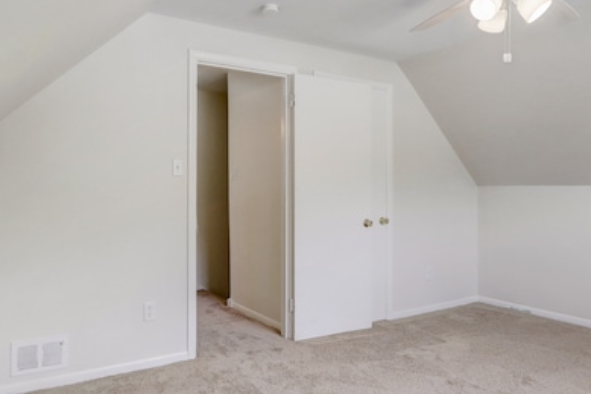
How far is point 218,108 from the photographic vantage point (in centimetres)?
506

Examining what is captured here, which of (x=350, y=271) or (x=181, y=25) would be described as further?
(x=350, y=271)

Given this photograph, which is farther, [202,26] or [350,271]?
[350,271]

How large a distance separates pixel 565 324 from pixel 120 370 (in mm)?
3619

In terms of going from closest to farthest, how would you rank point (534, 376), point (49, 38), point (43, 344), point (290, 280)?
point (49, 38) < point (43, 344) < point (534, 376) < point (290, 280)

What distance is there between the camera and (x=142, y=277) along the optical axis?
2.77 metres

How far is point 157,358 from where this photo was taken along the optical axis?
2827 mm

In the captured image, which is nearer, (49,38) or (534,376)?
(49,38)

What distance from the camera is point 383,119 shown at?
160 inches

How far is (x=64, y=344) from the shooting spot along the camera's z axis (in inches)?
98.5

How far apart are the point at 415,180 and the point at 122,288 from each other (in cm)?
279

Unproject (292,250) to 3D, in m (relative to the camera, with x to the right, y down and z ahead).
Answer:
(-0.04, 0.40, 3.43)

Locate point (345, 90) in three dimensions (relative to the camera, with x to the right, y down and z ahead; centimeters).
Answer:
(39, -86, 364)

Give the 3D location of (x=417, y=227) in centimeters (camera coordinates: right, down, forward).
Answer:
(111, 27, 431)

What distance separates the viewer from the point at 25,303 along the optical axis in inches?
94.2

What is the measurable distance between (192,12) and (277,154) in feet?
4.23

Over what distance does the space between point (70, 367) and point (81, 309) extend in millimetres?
328

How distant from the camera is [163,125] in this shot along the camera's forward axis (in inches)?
111

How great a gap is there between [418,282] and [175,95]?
9.21 feet

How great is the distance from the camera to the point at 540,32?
3.13 metres

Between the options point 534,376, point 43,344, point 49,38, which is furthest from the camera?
point 534,376

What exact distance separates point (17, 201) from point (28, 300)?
0.55m

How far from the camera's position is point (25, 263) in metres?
2.39
